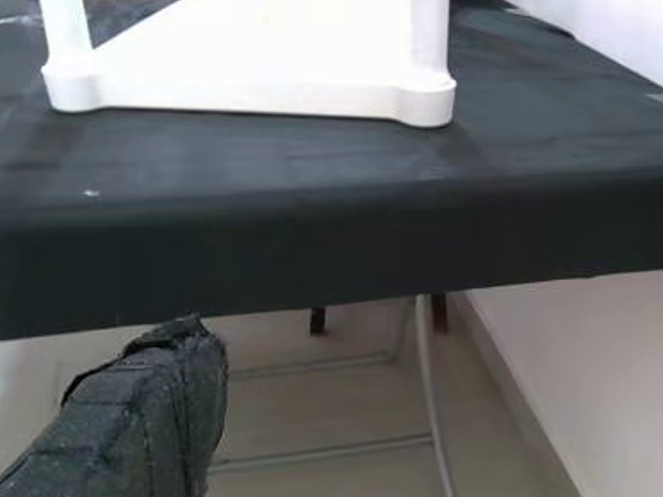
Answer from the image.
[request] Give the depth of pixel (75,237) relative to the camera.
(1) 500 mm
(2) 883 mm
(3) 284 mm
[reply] (1) 500 mm
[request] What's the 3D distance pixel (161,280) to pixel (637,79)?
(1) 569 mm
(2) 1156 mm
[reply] (1) 569 mm
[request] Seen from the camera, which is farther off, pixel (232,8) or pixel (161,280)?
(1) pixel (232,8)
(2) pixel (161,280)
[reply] (1) pixel (232,8)
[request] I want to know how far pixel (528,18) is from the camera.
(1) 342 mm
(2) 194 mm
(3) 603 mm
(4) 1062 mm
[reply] (4) 1062 mm
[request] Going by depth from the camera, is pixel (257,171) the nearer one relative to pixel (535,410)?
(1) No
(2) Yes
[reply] (2) Yes
